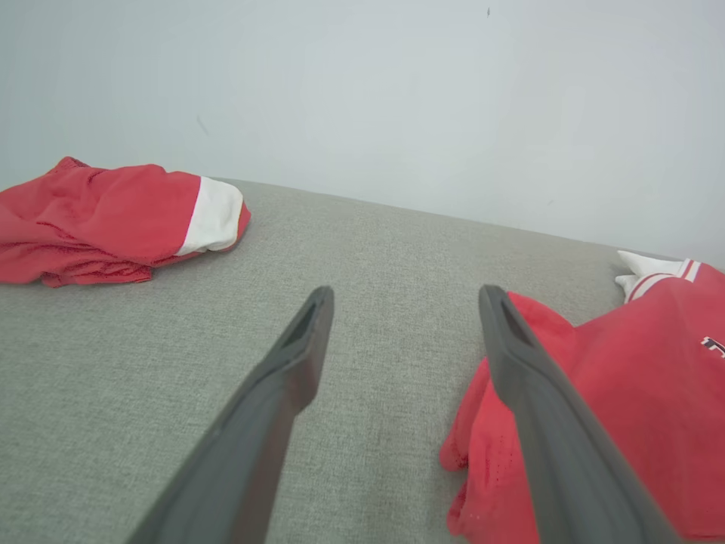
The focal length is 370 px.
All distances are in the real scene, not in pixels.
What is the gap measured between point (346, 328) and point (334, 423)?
0.072 m

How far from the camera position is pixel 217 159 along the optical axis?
25.23 inches

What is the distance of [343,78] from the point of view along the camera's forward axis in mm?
557

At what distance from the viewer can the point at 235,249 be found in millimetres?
330

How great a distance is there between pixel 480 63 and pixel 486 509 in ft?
1.870

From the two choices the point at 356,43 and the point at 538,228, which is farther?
the point at 538,228

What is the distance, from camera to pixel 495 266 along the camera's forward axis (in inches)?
13.59

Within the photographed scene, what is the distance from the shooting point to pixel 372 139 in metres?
0.593

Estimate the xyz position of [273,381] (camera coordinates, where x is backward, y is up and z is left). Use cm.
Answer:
(-7.8, -2.3, 1.9)

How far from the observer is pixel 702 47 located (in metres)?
0.465

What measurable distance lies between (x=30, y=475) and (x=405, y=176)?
1.835 feet

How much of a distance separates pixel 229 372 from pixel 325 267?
0.122 metres

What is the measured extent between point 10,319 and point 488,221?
605 mm

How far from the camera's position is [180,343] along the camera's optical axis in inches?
9.34

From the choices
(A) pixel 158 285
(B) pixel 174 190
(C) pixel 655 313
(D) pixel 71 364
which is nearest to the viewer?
(C) pixel 655 313

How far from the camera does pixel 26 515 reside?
0.153 m

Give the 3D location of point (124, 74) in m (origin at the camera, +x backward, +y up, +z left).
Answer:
(-0.594, 0.303, 0.362)

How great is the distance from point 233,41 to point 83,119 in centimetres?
29.3

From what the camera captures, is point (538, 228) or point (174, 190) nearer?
point (174, 190)

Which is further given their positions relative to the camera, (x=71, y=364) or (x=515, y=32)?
(x=515, y=32)

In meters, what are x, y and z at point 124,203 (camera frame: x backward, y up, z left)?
(-0.294, 0.051, 0.180)

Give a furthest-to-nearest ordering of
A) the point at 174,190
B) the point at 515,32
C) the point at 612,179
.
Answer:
the point at 612,179 > the point at 515,32 > the point at 174,190

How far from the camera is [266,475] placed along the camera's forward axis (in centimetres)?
6.8
